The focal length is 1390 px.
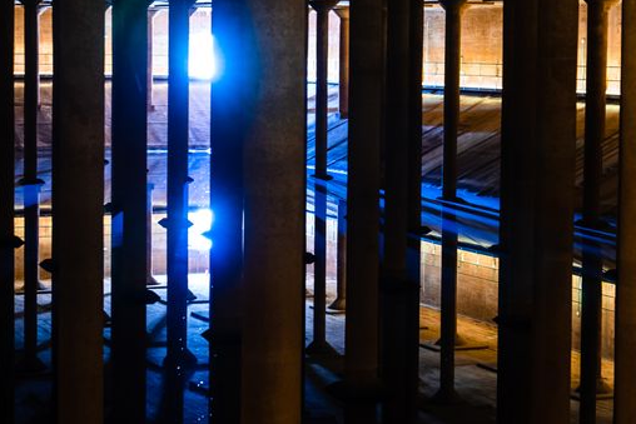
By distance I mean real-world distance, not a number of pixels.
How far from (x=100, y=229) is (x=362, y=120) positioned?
5.66 m

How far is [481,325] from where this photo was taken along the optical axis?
24079 mm

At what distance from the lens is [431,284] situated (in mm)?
28076

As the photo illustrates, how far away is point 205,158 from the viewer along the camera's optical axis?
46.8 metres

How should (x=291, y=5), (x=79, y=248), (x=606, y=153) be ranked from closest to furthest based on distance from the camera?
(x=291, y=5) < (x=79, y=248) < (x=606, y=153)

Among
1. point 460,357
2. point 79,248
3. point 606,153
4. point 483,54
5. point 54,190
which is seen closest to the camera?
point 79,248

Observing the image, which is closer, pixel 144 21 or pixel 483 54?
pixel 144 21

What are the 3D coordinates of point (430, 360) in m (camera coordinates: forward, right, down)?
(20.18, 1.63, 2.17)

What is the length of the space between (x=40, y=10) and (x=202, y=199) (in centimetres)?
1198

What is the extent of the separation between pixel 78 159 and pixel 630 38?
710cm

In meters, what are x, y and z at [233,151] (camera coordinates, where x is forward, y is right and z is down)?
(19.59, -1.19, -0.85)

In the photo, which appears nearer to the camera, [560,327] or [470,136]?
[560,327]

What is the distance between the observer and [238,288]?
778 inches

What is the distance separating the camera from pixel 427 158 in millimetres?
38397

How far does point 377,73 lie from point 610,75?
22256 mm

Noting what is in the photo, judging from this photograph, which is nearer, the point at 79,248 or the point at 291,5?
the point at 291,5

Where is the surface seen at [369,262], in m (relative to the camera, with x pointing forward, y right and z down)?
(16.57, 0.62, 0.60)

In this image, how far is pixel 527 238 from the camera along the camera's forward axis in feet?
66.0

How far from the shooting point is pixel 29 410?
15929 mm

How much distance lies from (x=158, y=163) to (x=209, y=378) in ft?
88.8

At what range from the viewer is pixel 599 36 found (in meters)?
28.7

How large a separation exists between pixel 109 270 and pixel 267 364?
19486 millimetres

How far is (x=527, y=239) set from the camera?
792 inches
